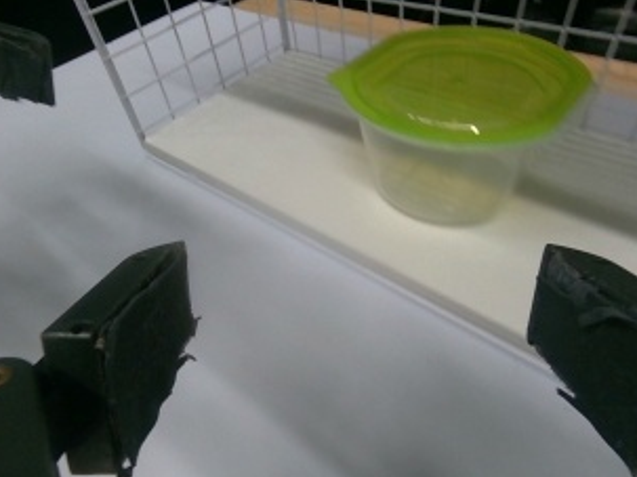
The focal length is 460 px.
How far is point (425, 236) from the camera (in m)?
0.227
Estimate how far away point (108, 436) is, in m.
0.067
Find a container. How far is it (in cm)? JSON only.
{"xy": [461, 93], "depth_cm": 20.8}
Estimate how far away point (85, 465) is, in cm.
6.9
